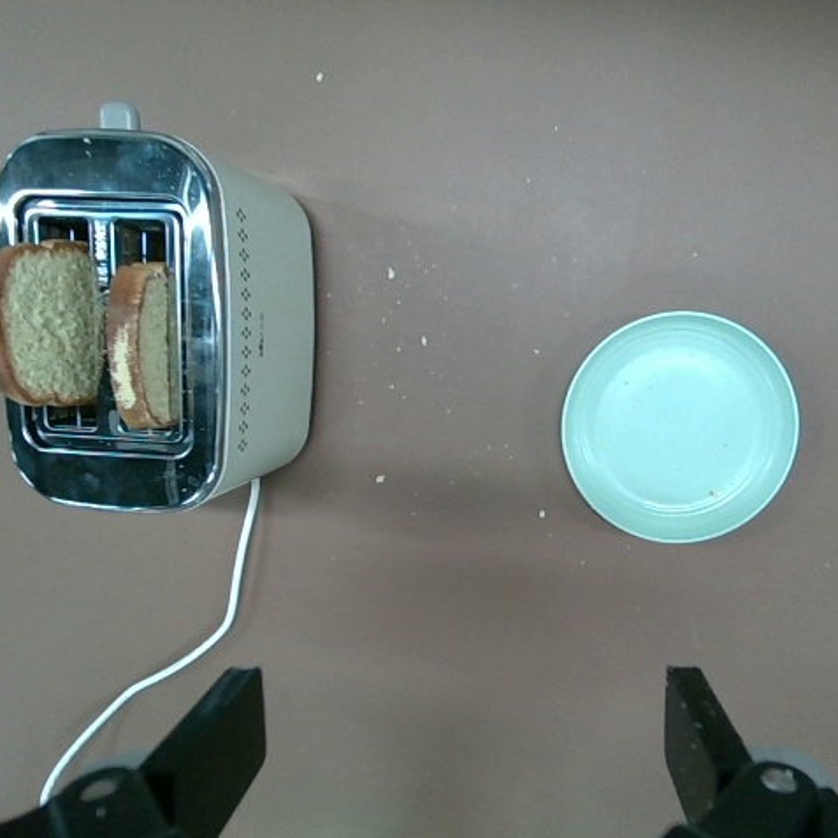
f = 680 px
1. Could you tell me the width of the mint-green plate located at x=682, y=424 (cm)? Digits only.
19.8
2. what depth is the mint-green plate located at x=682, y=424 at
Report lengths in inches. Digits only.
23.2
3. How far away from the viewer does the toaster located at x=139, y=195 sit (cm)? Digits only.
42.3
